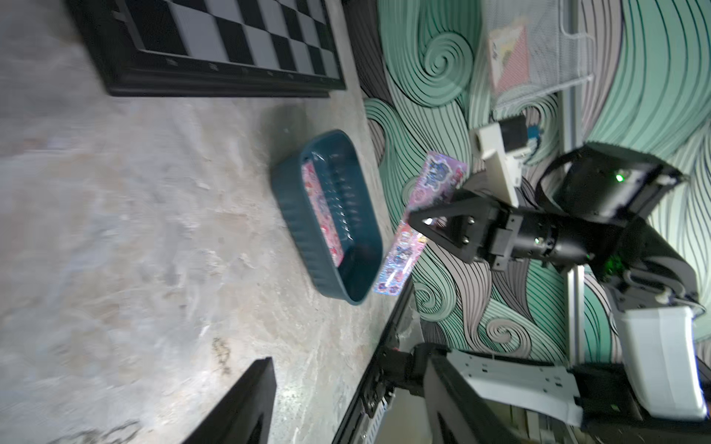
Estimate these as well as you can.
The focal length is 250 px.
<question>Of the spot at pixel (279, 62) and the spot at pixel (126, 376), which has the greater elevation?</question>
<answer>spot at pixel (279, 62)</answer>
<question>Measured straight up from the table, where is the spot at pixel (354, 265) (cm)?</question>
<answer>1.9</answer>
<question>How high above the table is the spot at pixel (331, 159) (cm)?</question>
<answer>2.3</answer>
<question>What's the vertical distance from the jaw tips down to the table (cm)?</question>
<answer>21.1</answer>
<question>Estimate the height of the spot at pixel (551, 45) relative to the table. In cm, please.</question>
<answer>37.4</answer>
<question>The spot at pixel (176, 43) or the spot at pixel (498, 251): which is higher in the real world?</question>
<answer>spot at pixel (498, 251)</answer>
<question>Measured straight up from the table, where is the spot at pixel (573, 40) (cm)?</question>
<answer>40.5</answer>
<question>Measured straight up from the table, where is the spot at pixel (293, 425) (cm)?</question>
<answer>0.0</answer>
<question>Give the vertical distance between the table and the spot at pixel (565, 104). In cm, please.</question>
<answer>39.5</answer>
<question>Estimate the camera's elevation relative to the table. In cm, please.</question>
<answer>26.5</answer>
